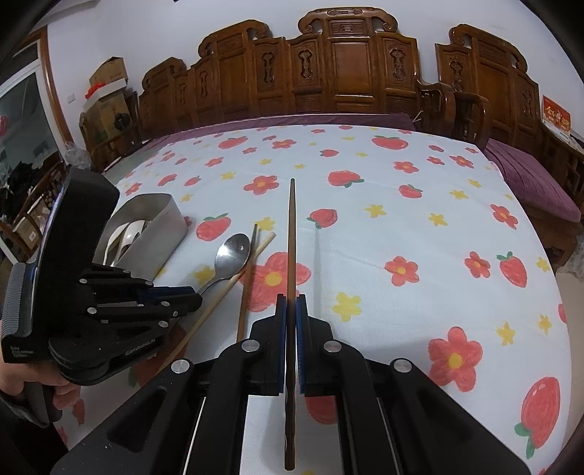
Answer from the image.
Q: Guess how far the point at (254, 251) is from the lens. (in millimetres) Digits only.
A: 241
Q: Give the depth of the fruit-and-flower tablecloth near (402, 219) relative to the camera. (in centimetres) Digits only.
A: 24.1
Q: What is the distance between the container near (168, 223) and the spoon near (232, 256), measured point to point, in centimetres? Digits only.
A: 9.9
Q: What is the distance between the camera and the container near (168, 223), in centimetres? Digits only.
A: 24.6
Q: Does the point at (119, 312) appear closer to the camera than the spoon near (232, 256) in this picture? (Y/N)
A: Y.
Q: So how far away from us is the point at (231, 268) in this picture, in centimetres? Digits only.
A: 22.1
